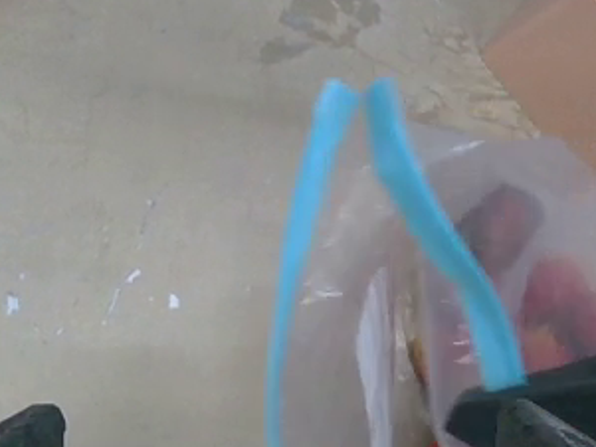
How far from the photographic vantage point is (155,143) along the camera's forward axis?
37.7 centimetres

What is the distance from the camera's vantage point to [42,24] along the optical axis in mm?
366

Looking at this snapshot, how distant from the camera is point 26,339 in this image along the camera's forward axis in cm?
32.6

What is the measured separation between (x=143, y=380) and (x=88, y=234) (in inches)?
2.77

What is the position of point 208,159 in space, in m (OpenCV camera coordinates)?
(-0.044, -0.031, 0.388)

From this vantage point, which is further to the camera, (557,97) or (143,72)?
(557,97)

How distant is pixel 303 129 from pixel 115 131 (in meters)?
0.10

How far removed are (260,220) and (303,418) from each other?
10.1 centimetres

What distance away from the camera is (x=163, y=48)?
393 mm

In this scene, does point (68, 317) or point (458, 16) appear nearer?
point (68, 317)

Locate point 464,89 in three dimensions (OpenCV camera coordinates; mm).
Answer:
(103, -82, 483)

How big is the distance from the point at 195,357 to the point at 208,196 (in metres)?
0.08

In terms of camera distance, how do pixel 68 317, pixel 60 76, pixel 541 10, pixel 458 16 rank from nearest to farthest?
pixel 68 317 < pixel 60 76 < pixel 541 10 < pixel 458 16

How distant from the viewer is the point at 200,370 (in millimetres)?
357

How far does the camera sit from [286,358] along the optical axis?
377 mm

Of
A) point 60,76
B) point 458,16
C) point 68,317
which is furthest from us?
point 458,16

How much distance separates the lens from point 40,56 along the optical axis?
14.24 inches

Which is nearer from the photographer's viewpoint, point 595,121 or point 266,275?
point 266,275

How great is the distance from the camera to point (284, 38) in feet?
1.41

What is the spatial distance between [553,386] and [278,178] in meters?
0.20

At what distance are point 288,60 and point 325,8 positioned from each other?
0.149 feet

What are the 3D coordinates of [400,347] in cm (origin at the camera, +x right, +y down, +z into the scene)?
(5.5, 6.6, 40.5)

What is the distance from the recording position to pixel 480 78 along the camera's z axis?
1.614 feet
